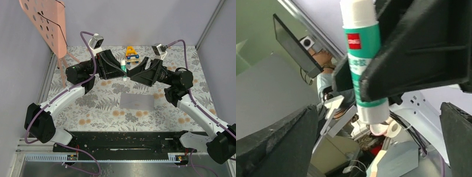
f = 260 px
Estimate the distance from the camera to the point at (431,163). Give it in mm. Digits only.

849

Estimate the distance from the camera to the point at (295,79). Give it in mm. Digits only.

2676

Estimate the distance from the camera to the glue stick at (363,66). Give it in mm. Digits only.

141

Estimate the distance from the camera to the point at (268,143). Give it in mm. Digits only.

91

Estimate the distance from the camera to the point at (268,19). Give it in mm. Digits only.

2857

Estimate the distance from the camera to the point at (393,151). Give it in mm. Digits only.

1069

